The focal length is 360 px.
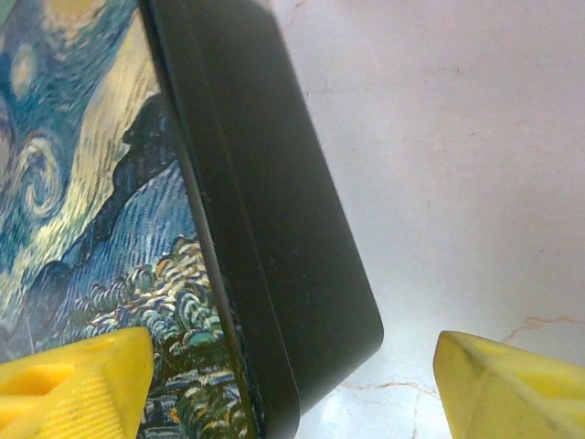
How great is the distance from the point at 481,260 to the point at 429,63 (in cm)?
7.7

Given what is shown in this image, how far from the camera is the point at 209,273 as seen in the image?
3.45 inches

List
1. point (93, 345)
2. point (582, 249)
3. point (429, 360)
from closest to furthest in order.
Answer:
point (93, 345) → point (582, 249) → point (429, 360)

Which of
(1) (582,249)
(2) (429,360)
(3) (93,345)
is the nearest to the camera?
(3) (93,345)

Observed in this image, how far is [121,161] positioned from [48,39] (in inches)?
2.51

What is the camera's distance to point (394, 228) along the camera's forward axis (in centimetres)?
14.4

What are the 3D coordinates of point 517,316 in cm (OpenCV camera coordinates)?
(7.8, 3.4, 12.1)

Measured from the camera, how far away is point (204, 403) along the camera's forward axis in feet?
0.292

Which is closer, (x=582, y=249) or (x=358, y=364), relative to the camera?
(x=582, y=249)

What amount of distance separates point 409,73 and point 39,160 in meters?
0.144

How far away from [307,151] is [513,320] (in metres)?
0.098

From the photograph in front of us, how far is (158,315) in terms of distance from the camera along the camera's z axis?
97 mm

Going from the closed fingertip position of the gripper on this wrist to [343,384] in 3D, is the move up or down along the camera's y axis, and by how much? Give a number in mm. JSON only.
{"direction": "down", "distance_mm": 38}

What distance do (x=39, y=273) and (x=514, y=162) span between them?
6.81 inches

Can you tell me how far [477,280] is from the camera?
12.7cm

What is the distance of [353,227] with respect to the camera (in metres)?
0.154

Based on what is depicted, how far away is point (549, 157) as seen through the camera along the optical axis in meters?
0.116

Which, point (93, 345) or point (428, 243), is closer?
point (93, 345)

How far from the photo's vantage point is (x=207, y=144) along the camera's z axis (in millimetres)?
99

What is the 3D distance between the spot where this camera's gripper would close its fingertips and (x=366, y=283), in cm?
6.2

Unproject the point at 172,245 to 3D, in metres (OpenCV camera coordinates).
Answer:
(-0.031, 0.007, 0.094)

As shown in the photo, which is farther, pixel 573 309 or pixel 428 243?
pixel 428 243

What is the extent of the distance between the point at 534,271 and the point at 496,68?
0.233 ft

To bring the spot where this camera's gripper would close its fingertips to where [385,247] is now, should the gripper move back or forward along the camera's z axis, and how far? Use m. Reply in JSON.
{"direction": "forward", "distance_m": 0.052}

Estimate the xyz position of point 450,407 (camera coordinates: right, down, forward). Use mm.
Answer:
(39, 46, 87)

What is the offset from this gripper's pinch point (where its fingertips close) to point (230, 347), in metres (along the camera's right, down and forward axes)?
(-0.016, -0.004, -0.009)

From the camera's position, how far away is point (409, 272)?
140mm
